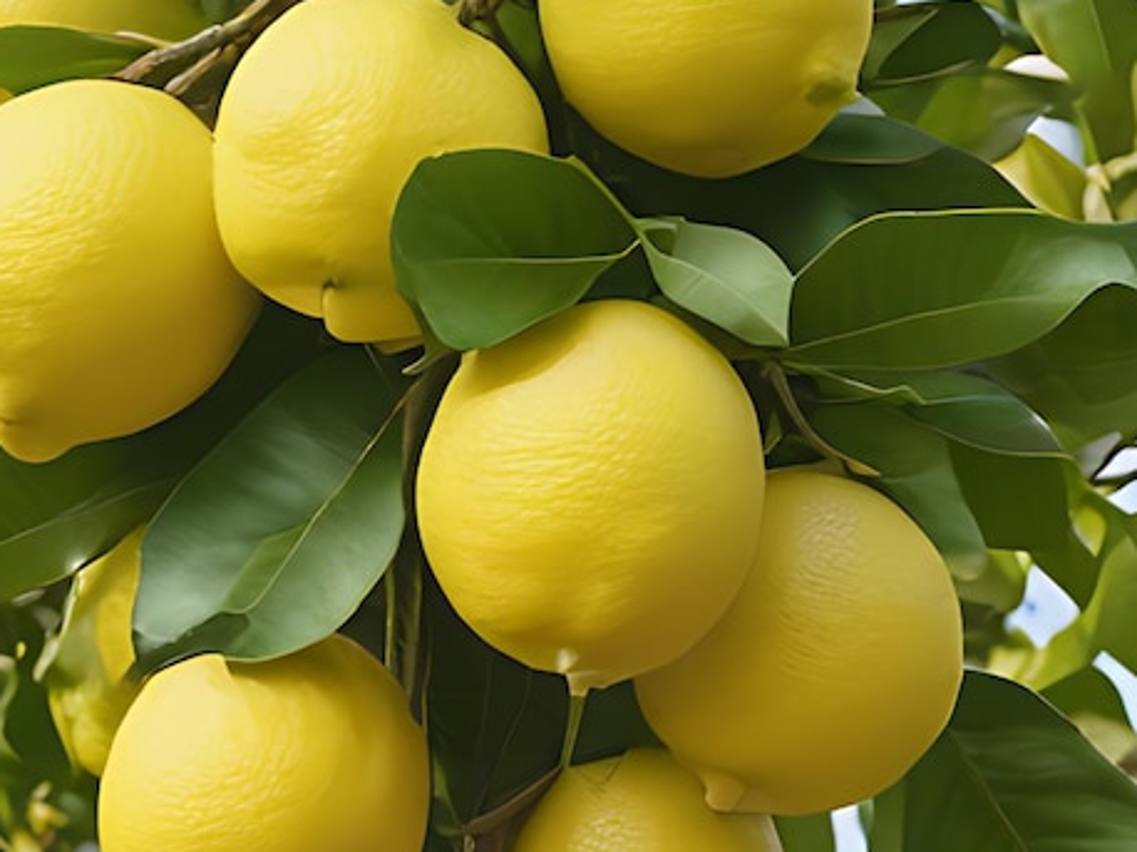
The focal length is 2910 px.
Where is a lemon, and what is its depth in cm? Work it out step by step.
Location: (78, 264)
Edge pixels: (58, 453), (98, 80)
Size in pixels = √((98 − 58)² + (453 − 80)²) = 375 px
Real size ≈ 7.9 cm
Distance = focal length × real size / size in pixels = 2910 × 7.9 / 375 = 61.3 cm
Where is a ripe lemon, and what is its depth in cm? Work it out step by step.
Location: (594, 488)
Edge pixels: (554, 666), (634, 304)
Size in pixels = √((634 − 554)² + (666 − 304)²) = 371 px
Real size ≈ 7.4 cm
Distance = focal length × real size / size in pixels = 2910 × 7.4 / 371 = 58.0 cm
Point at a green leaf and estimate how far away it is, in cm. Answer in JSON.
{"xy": [1004, 281], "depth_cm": 61.2}
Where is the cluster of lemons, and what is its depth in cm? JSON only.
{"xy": [505, 475], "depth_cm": 57.9}
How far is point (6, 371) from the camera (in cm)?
61.0
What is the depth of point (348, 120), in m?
0.59
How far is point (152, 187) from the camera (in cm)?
61.4
